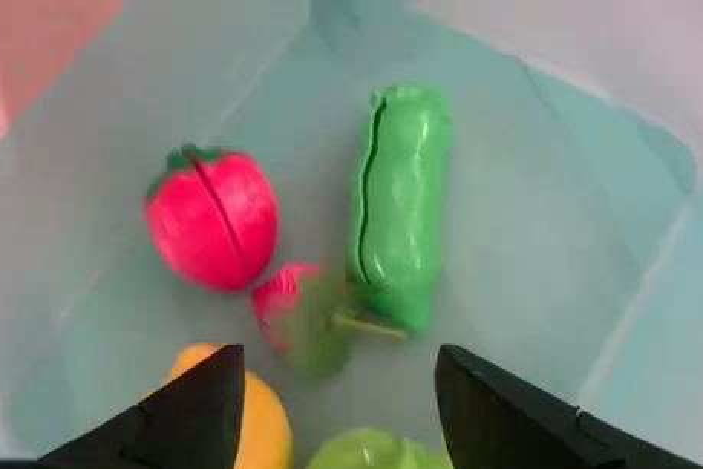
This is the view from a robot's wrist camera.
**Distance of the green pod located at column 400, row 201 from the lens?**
158 millimeters

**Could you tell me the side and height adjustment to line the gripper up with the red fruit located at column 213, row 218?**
Left 35 millimeters and up 23 millimeters

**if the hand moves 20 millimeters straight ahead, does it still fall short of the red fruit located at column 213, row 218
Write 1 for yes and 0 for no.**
1

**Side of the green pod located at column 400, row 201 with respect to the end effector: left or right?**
Right

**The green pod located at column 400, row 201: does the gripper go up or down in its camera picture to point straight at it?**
Up

